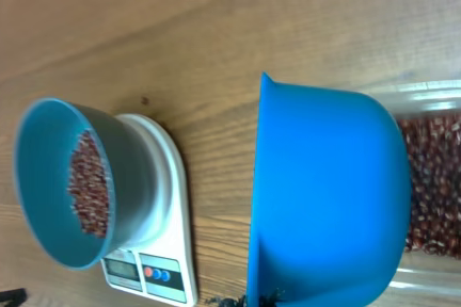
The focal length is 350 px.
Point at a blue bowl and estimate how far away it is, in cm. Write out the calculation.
Pixel: (57, 120)
Edge pixels: (30, 108), (123, 242)
Size in the image = √((123 - 30)² + (242 - 108)²) = 163 px
Actual size ≈ 16.4 cm
Distance from the camera = focal length × actual size / size in the image = 350 × 16.4 / 163 = 35.2 cm
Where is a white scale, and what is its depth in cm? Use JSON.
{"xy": [148, 267], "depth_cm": 40.9}
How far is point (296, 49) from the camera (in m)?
0.30
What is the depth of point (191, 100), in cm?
36.4
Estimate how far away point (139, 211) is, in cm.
33.4
